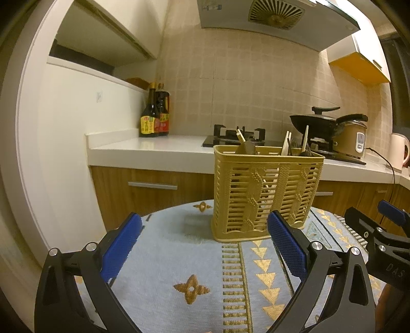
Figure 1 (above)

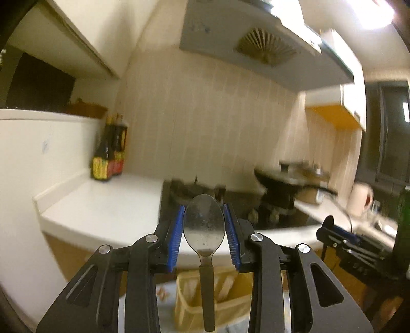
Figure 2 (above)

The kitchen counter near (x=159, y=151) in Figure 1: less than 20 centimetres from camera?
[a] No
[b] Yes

a

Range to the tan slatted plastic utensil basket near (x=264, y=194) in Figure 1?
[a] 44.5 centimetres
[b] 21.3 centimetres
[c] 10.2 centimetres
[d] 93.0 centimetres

b

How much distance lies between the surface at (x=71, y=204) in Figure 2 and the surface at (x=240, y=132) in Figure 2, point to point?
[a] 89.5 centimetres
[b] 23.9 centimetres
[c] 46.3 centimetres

a

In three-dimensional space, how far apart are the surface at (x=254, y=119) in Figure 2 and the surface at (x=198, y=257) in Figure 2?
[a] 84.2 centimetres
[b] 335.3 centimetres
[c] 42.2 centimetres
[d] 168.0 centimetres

a

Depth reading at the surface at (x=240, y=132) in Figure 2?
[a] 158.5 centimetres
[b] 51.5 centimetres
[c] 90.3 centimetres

c

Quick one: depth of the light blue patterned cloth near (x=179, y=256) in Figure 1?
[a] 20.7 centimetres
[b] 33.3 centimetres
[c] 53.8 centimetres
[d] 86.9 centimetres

a

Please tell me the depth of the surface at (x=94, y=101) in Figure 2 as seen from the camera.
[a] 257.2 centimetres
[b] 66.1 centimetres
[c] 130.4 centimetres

b

